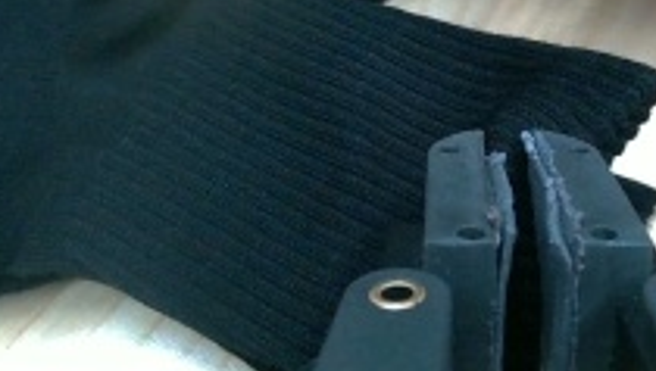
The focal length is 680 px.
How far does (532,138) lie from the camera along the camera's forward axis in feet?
0.334

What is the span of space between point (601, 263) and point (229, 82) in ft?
0.276

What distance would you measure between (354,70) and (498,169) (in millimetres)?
43

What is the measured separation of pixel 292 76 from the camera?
5.22 inches

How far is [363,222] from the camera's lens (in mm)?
114

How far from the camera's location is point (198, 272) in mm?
111

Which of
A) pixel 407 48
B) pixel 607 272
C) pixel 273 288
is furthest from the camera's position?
pixel 407 48

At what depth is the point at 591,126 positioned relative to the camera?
0.112 meters

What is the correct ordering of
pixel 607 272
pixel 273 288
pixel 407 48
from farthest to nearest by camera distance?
pixel 407 48, pixel 273 288, pixel 607 272

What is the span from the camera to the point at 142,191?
121mm

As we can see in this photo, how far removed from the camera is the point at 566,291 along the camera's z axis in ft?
0.248

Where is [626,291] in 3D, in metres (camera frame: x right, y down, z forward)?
(0.034, 0.012, 0.073)

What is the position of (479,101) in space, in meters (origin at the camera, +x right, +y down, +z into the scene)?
(0.028, -0.015, 0.121)

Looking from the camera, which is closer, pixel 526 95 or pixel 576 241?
pixel 576 241

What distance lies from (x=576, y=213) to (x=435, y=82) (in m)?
0.052

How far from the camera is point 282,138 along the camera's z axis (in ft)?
0.412

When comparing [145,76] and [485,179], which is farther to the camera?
[145,76]

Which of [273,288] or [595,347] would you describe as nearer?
[595,347]

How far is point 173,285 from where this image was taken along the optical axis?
0.111 meters

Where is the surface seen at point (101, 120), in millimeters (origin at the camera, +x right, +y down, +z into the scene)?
(-41, -12, 132)

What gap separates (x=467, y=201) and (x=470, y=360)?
19 millimetres

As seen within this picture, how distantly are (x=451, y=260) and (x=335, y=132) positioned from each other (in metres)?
0.052
